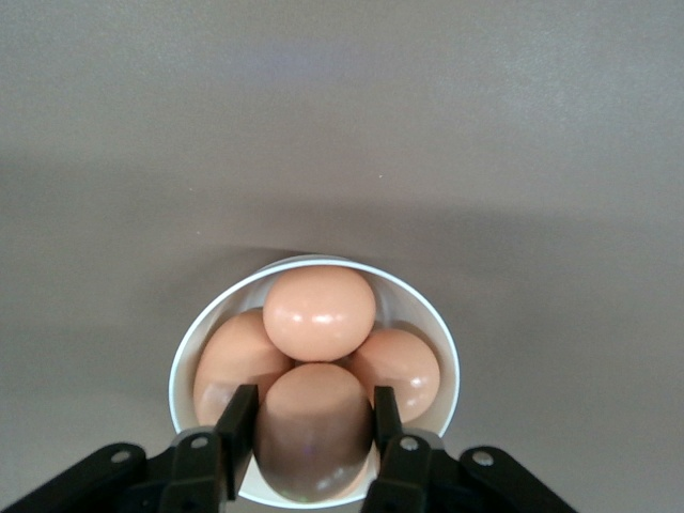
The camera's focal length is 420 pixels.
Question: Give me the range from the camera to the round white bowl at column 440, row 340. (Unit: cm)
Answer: 17.9

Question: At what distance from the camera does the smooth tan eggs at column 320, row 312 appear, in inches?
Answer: 6.0

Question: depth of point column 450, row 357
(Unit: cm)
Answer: 17.6

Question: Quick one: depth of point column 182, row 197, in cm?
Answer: 18.3

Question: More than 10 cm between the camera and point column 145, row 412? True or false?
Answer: true

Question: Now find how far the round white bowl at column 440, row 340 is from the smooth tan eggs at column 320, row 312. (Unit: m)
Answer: 0.059

